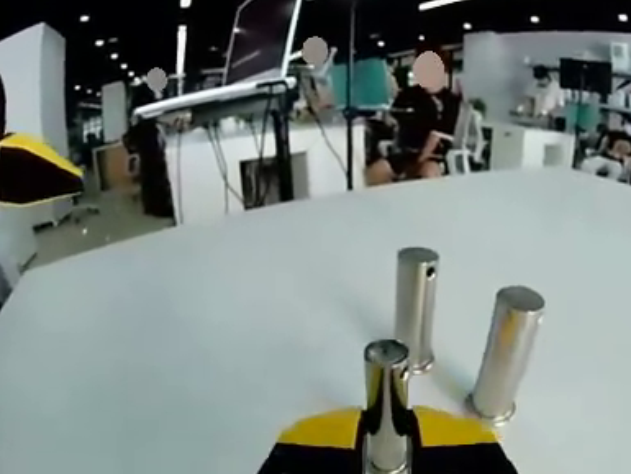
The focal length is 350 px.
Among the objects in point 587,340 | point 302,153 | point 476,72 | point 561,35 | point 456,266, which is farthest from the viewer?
point 476,72

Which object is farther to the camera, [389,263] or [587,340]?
[389,263]

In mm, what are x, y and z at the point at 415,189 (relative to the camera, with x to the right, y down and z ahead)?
(155, -76, 527)

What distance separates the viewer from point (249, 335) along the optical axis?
0.685 feet

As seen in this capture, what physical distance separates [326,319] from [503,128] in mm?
3348

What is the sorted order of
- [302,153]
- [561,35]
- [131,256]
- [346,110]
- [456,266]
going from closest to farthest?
1. [456,266]
2. [131,256]
3. [346,110]
4. [302,153]
5. [561,35]

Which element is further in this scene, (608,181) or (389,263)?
(608,181)

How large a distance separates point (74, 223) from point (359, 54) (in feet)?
11.119

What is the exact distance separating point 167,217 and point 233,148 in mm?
1599

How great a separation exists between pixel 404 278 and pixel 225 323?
0.128 m

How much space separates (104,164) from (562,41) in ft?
21.590

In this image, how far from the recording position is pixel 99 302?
0.254 m

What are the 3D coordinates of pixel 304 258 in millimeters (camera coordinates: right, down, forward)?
(-10, 19, 310)

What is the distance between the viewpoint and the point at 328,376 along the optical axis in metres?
0.171

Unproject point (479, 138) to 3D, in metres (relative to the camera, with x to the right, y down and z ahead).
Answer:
(1.611, -1.015, 3.129)

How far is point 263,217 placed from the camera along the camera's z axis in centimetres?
43.1

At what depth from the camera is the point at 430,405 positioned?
5.66 inches

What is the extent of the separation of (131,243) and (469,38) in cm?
603.1

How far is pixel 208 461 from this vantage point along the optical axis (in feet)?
0.402

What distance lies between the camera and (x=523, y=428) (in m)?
0.118

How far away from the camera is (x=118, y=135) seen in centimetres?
387.1

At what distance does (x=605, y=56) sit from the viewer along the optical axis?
123.44 inches

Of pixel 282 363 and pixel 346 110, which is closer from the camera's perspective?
pixel 282 363
